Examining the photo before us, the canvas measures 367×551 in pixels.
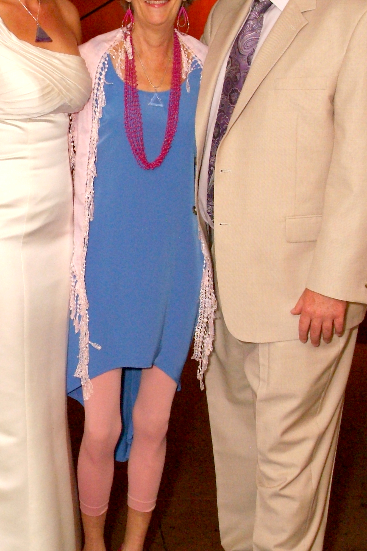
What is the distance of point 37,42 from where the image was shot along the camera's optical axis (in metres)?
2.17

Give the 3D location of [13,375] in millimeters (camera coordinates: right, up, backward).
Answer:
(-395, -231, -2187)

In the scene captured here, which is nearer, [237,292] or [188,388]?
[237,292]

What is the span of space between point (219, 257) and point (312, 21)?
58 centimetres

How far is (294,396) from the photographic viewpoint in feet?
7.14

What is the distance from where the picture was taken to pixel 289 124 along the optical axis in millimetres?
2050

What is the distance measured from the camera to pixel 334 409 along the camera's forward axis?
89.2 inches

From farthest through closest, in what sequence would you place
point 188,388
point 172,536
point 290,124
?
point 188,388 → point 172,536 → point 290,124

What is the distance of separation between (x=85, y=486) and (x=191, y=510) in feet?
2.59

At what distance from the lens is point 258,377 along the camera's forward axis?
223 cm

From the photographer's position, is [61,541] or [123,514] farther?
[123,514]

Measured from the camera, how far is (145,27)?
229 centimetres

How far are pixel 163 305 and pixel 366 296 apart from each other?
52 centimetres

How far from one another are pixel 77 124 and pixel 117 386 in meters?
0.67

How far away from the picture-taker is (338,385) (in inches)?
89.1

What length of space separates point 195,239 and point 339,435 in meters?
0.99

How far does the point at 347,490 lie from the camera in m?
3.39

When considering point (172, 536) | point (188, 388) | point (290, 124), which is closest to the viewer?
point (290, 124)

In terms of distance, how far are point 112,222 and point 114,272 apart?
0.40 ft

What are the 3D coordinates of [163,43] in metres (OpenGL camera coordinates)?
(-0.05, 0.59, -2.33)

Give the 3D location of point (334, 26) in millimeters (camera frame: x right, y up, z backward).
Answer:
(331, 541, -1994)

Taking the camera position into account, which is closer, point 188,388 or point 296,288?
point 296,288

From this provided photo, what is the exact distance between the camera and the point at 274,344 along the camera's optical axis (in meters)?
2.18
